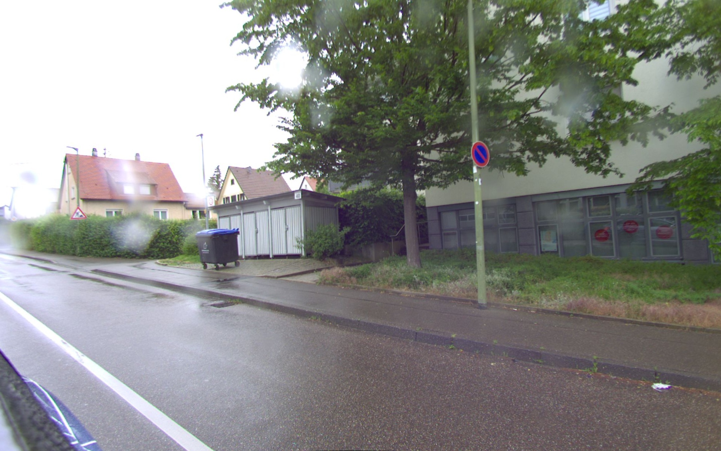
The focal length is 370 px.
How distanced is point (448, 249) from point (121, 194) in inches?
1532

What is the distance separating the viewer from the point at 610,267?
27.5ft

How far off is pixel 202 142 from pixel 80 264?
333 inches

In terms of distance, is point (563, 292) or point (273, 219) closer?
point (563, 292)

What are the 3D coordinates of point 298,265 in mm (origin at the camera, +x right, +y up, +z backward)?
(-1780, -1258, -11795)

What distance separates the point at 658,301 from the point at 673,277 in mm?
2108

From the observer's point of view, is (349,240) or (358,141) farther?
(349,240)

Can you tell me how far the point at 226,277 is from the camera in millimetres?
10649

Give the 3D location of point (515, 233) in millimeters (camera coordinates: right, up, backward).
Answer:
(5157, -286, -12039)

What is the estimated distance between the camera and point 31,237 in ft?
99.0

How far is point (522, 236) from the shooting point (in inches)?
454

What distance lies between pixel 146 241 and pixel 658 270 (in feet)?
74.8

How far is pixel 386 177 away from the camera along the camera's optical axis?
31.0 feet

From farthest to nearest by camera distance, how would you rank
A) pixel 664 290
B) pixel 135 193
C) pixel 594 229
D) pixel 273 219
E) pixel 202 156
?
pixel 135 193
pixel 202 156
pixel 273 219
pixel 594 229
pixel 664 290

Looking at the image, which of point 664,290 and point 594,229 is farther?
point 594,229

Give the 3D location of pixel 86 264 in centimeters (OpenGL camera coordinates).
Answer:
(-1308, -191, -1826)

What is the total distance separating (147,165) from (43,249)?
831 inches

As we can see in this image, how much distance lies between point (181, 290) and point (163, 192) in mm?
39443

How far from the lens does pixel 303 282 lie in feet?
30.5

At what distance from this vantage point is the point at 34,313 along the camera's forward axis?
23.1 ft

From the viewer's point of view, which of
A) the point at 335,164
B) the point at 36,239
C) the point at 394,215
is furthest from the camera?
the point at 36,239

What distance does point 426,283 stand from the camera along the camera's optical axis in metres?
7.57

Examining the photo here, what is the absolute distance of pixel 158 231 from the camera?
71.5 ft
